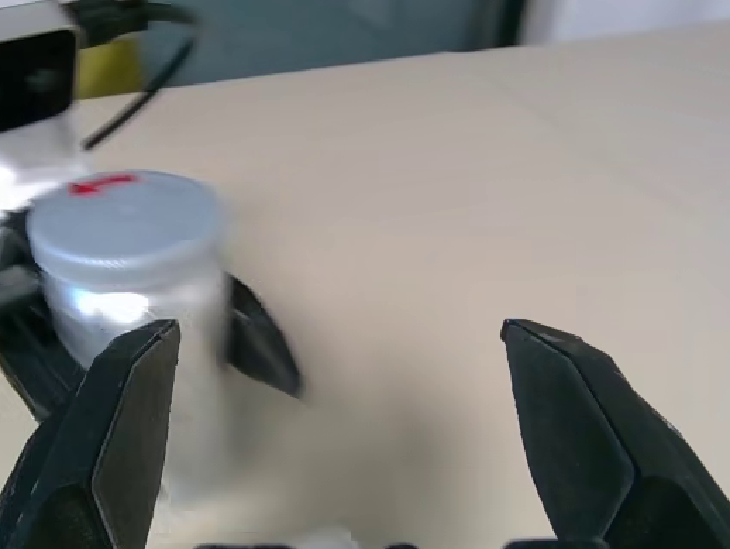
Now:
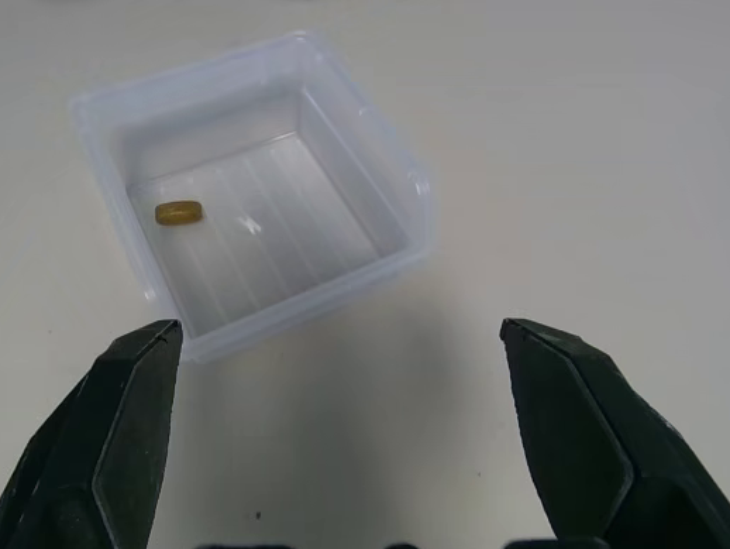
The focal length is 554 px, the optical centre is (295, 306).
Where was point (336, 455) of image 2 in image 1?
out of view
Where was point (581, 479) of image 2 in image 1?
on the gripper
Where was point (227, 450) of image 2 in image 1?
out of view
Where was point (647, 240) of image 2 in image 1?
out of view
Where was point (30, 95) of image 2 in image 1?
hidden
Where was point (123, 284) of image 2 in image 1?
out of view
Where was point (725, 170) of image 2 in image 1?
out of view
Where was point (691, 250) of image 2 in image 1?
out of view
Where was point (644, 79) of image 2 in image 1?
hidden
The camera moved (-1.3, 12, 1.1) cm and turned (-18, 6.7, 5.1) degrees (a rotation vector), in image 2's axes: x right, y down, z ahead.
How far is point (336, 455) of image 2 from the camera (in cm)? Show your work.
Same point in image 1: out of view, so can't triangulate
Depth by eye ≈ 18.3 cm
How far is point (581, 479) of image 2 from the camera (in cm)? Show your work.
Same point in image 1: it moves with the camera, so can't triangulate
Depth by eye ≈ 8.8 cm
